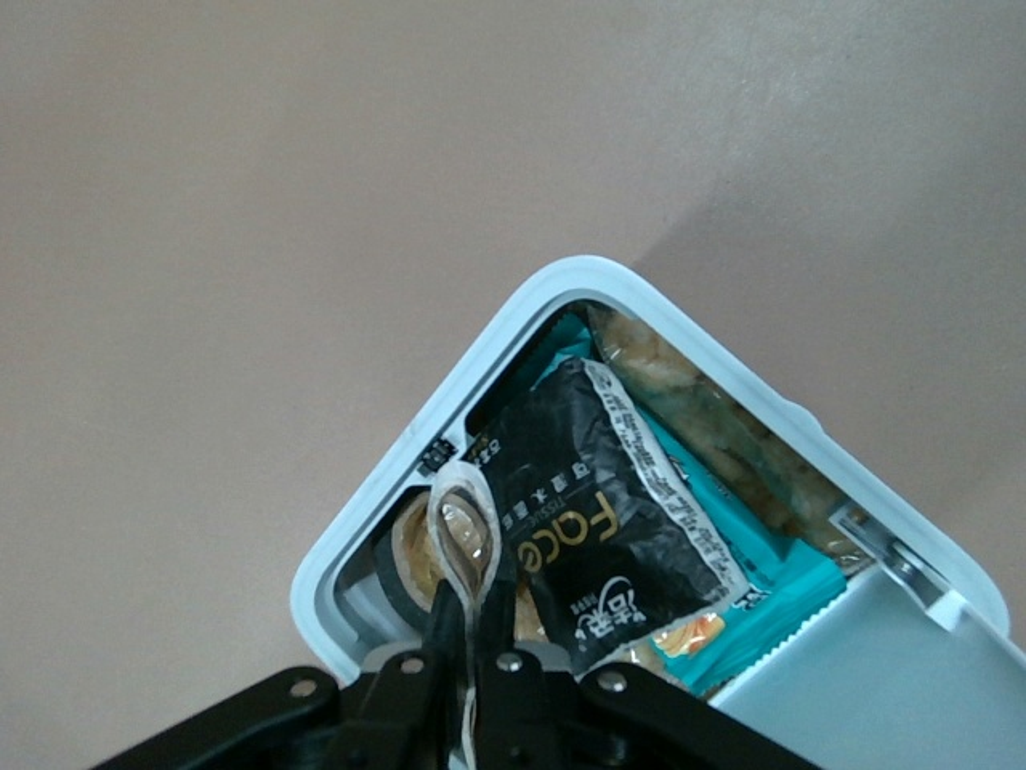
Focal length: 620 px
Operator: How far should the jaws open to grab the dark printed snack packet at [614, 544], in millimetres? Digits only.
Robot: 49
